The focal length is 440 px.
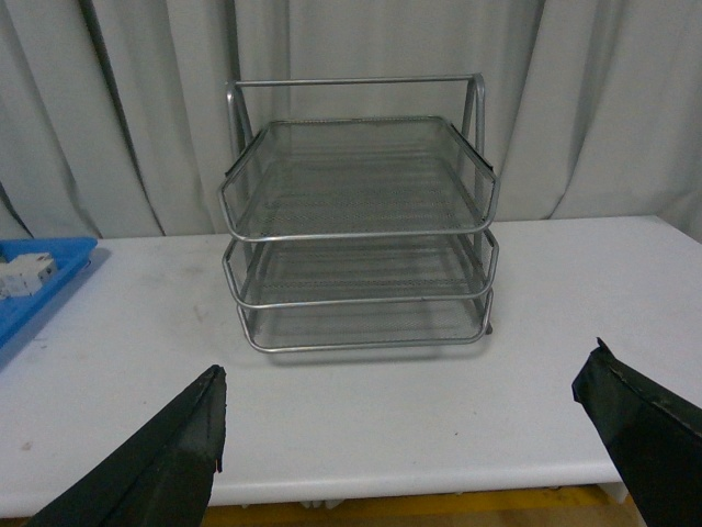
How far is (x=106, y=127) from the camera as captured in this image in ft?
2.063

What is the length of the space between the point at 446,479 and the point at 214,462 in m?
0.318

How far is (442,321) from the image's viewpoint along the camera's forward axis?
1.748ft

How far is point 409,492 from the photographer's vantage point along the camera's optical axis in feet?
1.183

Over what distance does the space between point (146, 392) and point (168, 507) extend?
425 mm

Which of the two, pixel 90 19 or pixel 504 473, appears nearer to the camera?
pixel 504 473

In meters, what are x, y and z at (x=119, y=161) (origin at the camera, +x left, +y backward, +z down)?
(0.352, -0.657, -0.162)

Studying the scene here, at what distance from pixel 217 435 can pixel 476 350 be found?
43.5 cm

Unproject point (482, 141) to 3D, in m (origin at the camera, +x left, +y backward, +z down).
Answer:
(-0.160, -0.533, -0.156)

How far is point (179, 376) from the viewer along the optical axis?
18.35 inches

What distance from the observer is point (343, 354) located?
1.604 feet

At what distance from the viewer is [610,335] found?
0.506m

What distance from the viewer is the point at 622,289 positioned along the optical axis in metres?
0.584

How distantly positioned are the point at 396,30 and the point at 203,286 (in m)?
0.440

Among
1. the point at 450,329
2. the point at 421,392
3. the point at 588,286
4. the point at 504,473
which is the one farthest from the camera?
the point at 588,286

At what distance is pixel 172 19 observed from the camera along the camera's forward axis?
1.796ft

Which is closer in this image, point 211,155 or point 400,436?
point 400,436

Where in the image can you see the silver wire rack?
[359,225]
